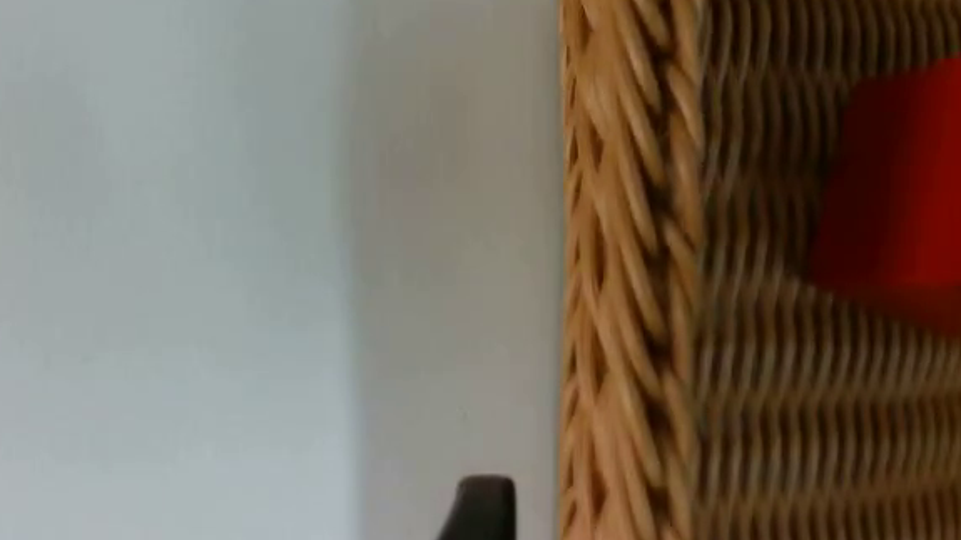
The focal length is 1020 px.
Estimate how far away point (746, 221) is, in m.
0.23
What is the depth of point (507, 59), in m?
0.22
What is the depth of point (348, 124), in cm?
20.4
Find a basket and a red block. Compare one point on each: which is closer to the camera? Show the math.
Basket: at (786, 458), depth ≈ 23.5 cm
Red block: at (920, 213), depth ≈ 20.2 cm
Depths: 20.2 < 23.5
Answer: red block
